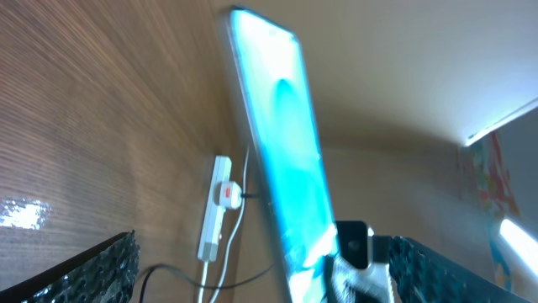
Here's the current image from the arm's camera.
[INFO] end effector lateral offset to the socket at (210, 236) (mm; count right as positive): -110
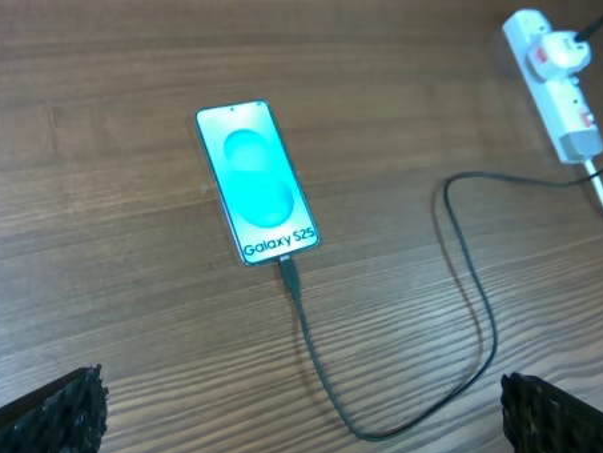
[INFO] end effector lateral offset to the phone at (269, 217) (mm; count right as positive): -37
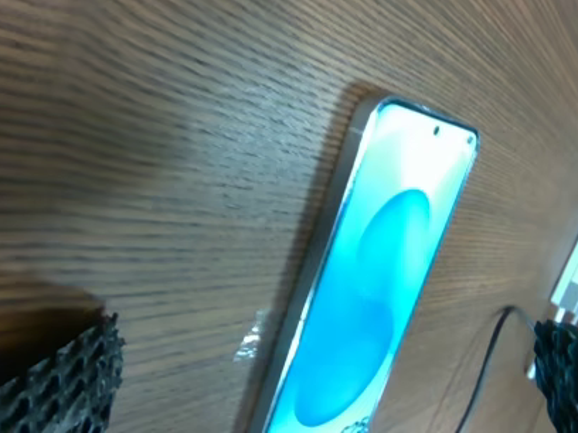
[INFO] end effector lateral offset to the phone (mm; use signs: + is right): +25
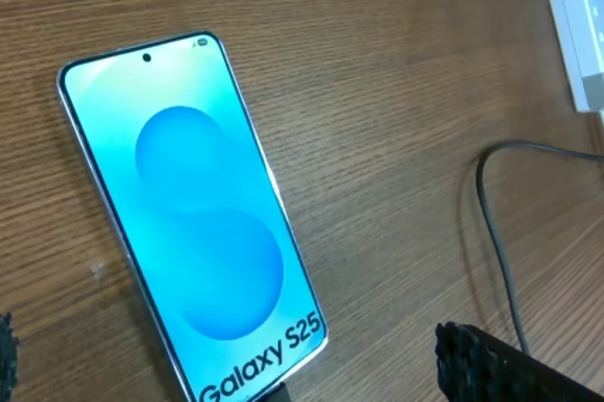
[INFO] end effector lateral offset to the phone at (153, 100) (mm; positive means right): -31
